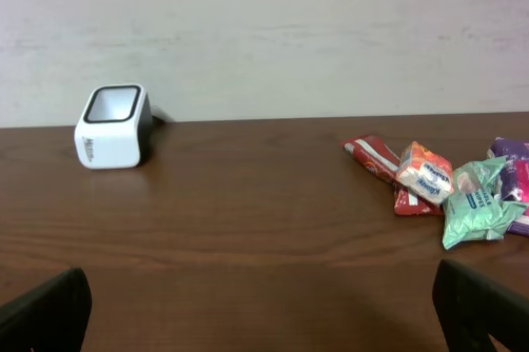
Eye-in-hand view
Q1. how much left or right till im lined up with the green packet at (479, 216)
Report lengths in cm.
A1. Right by 20.8 cm.

Q2. Tell me the along-axis distance from the gripper's tips to the green packet at (479, 216). Report lengths in cm.
A2. 20.0 cm.

